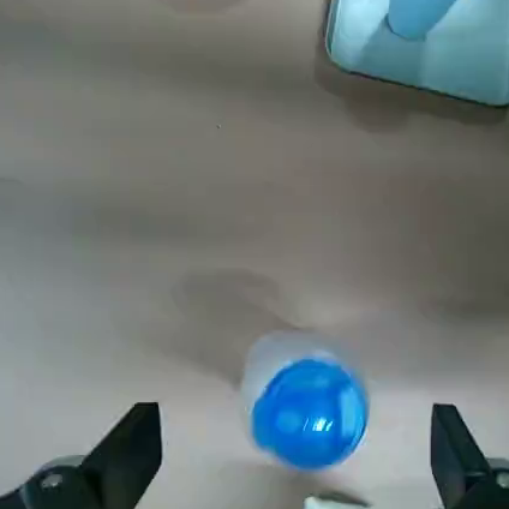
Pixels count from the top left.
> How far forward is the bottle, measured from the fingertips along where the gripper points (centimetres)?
10.3 centimetres
